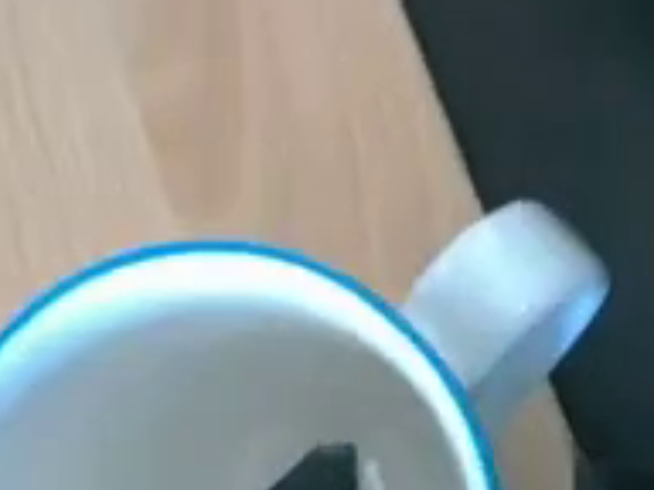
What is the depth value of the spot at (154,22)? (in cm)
Roughly 29.1 cm.
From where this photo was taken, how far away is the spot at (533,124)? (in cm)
Approximately 30.6 cm.
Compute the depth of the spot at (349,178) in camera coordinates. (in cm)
I'd say 26.7 cm.
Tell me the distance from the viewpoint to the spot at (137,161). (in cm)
I'd say 28.2 cm.
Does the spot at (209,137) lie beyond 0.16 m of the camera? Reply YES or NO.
YES
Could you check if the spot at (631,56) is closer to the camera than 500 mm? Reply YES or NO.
YES
